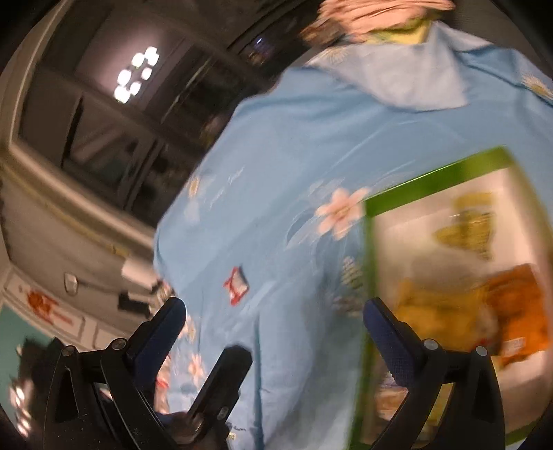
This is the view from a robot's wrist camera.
[request] Depth of point <297, 295> from the viewer in meters? Leave out the unit.
[reply] 0.341
[request] Is point <290, 218> in front of point <107, 223>, as seen from the camera? (Y/N)
[reply] Y.
[request] which is nearer, point <273, 350> or point <277, 388>
[reply] point <277, 388>
[request] How far off is point <306, 272> from whoever took this picture in meters? Leave out the unit.
[reply] 0.349
[request] Let me know the depth of point <402, 86>. Use meters. Leave out the unit.
[reply] 0.289
